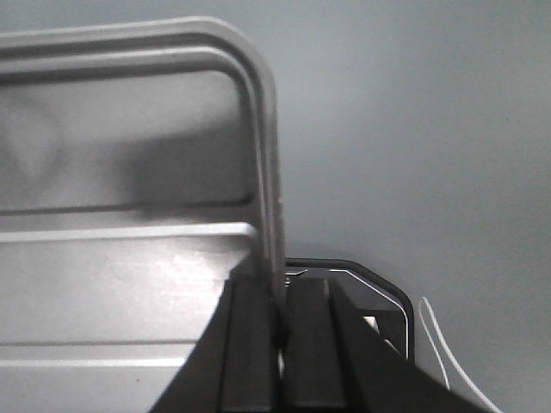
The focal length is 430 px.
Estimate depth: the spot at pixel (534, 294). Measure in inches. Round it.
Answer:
about 39 in
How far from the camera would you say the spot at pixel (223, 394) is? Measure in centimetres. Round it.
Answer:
about 7 cm
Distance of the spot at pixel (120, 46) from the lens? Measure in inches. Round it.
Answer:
about 4 in
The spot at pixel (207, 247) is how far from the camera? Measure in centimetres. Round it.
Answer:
about 14 cm
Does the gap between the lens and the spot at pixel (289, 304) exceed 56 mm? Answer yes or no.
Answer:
yes
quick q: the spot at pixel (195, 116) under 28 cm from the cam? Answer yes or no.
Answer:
yes
